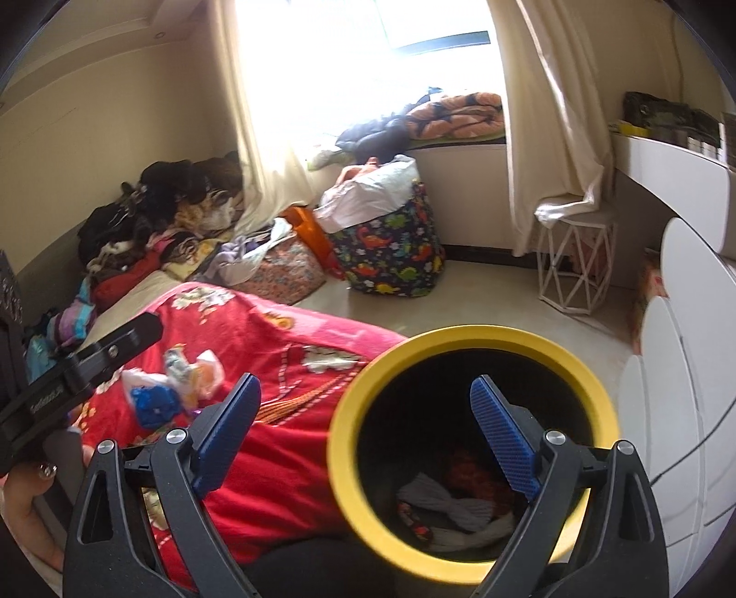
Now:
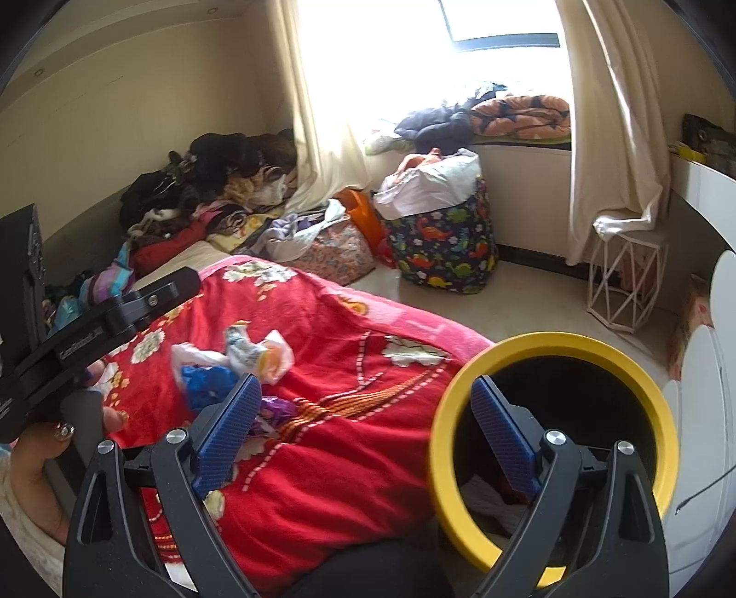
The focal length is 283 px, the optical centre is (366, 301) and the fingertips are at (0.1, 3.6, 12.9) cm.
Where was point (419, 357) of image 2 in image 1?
[333, 363]
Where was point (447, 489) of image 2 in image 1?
[344, 486]
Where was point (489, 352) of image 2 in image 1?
[394, 351]
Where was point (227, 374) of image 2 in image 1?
[166, 392]
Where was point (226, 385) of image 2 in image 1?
[167, 402]
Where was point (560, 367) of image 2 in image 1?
[482, 359]
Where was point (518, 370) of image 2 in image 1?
[431, 365]
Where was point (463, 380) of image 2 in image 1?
[365, 381]
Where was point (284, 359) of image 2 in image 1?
[216, 375]
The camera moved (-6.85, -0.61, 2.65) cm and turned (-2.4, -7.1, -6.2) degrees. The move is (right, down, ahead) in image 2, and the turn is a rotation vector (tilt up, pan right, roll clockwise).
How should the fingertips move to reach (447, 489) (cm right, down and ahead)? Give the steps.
Same point in image 1: (344, 486)
Lens distortion: too large to triangulate
Depth ≈ 16.8 cm
Right of the camera ≈ 6.0 cm
Down from the camera ≈ 13.8 cm
Offset = (right, down, depth) - fingertips = (6.0, 13.8, 16.8) - (0.1, 3.6, 12.9) = (5.9, 10.2, 3.9) cm
Between the fingers? no
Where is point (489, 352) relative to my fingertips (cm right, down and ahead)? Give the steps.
Same point in image 1: (394, 351)
Lens distortion: too large to triangulate
Depth ≈ 27.3 cm
Right of the camera ≈ 12.9 cm
Down from the camera ≈ 5.3 cm
Offset = (right, down, depth) - fingertips = (12.9, 5.3, 27.3) - (0.1, 3.6, 12.9) = (12.8, 1.7, 14.4) cm
Between the fingers? no
